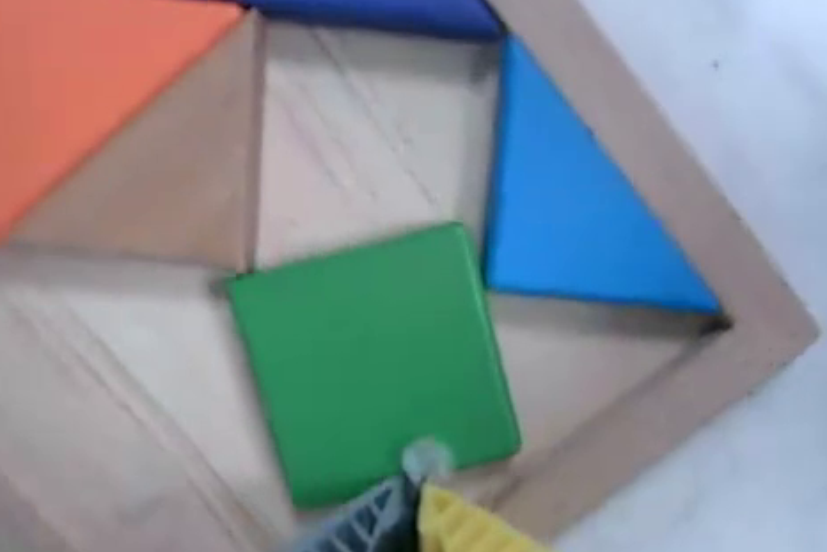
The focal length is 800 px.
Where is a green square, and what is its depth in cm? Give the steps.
Pixel: (377, 364)
Edge pixels: (259, 397), (494, 335)
Size in the image = √((494 - 259)² + (397 - 335)²) = 243 px
Physical size ≈ 3.7 cm
Distance = focal length · physical size / size in the image = 800 · 3.7 / 243 = 12.2 cm
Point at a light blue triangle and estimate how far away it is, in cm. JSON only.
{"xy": [579, 203], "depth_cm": 11.2}
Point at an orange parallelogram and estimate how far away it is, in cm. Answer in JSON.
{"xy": [39, 96], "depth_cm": 10.7}
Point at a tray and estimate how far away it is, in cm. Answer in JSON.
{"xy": [685, 203], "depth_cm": 11.4}
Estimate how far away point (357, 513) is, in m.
0.12
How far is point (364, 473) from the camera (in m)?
0.12
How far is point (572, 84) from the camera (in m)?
0.11
